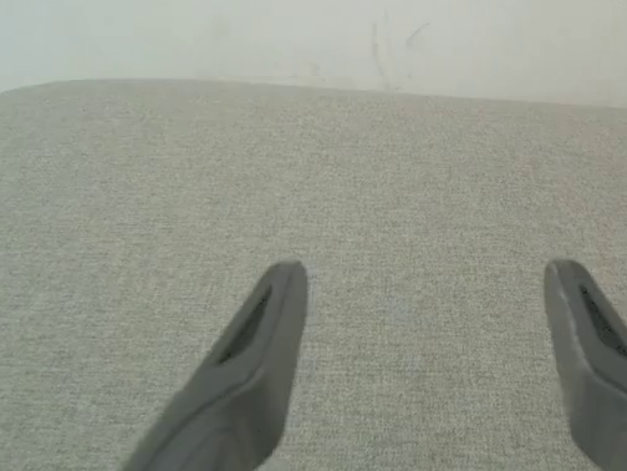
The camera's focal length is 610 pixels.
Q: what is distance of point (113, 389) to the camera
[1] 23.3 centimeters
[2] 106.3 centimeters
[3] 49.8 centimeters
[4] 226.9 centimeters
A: [1] 23.3 centimeters
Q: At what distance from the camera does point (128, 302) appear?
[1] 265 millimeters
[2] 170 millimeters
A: [1] 265 millimeters
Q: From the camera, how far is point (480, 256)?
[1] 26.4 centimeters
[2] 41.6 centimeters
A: [1] 26.4 centimeters
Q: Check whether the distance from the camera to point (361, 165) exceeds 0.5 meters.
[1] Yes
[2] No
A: [2] No
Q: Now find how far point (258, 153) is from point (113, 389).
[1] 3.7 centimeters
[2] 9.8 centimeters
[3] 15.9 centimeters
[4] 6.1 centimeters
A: [3] 15.9 centimeters
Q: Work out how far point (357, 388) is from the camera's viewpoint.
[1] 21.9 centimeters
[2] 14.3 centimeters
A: [1] 21.9 centimeters
